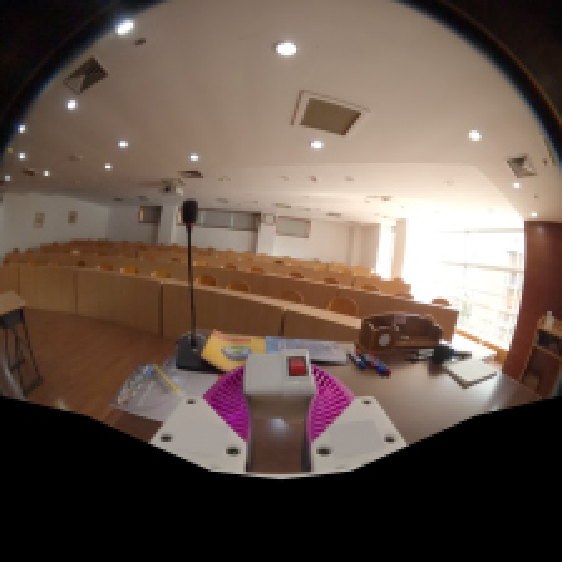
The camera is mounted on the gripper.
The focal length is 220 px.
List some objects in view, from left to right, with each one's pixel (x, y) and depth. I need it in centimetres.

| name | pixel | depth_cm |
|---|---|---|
| black desk microphone | [191, 344] | 58.3 |
| yellow book | [227, 352] | 64.4 |
| orange chair | [294, 297] | 291.9 |
| orange chair | [342, 304] | 278.6 |

